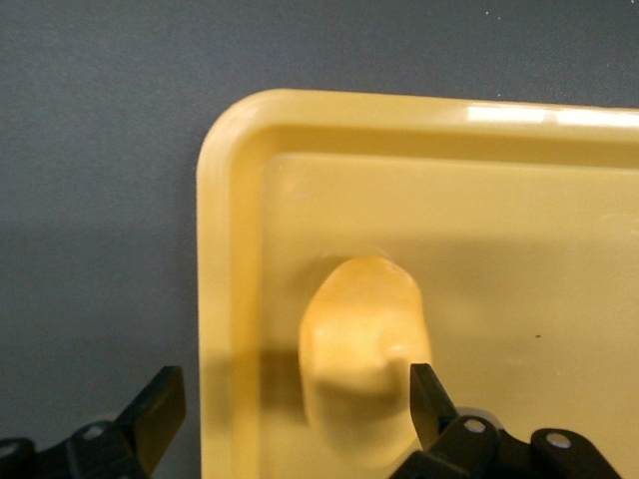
Query: What distance separates pixel <484, 268> from the camera? Tell me briefly.
Result: Depth: 8.2 inches.
Query: In three-dimensional space, how far apart are pixel <84, 178> and pixel <464, 210>? Tell me briefly.
Result: Estimated: 7.7 inches.
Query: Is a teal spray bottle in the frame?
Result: no
Query: Give the pixel coordinates of the potato.
Result: <361, 349>
